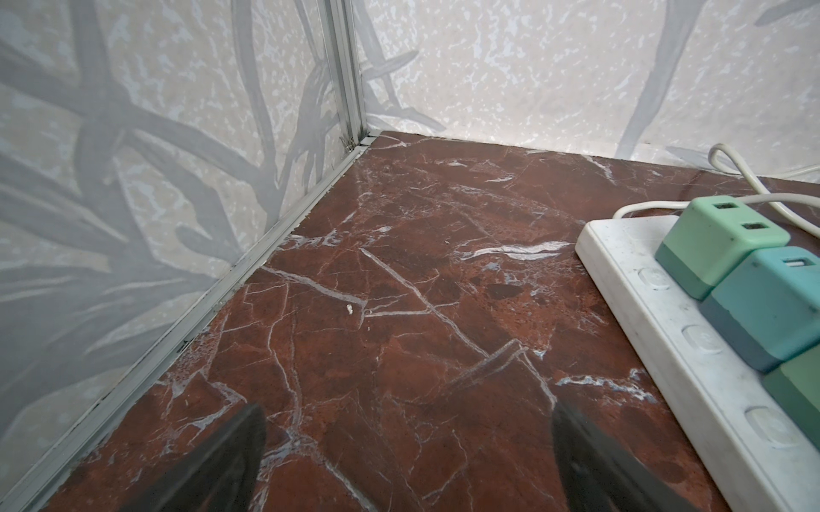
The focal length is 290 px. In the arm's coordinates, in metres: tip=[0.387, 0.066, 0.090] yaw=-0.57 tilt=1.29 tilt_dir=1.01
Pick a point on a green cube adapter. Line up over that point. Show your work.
Green cube adapter: pixel (718, 243)
Spot straight below the gripper: (413, 482)
Offset right in the picture ≈ 0.176 m
Offset up in the picture ≈ 0.084 m
Picture right, in the arm's axes = (cos(yaw), sin(yaw)) = (cos(-0.57), sin(-0.57)) = (0.842, -0.540)
Picture up, in the arm's axes = (-sin(yaw), cos(yaw)) = (0.540, 0.842)
Move = offset right × picture right + offset up × picture up = 0.176 × (0.842, -0.540) + 0.084 × (0.540, 0.842) = (0.194, -0.024) m
Goal = tip + move = (0.387, 0.066) + (0.194, -0.024) = (0.581, 0.042) m
Distance to move = √(0.194² + (-0.024)²) = 0.195 m
Lined up to begin with (within 0.02 m)? 0.195 ≥ 0.02, so no
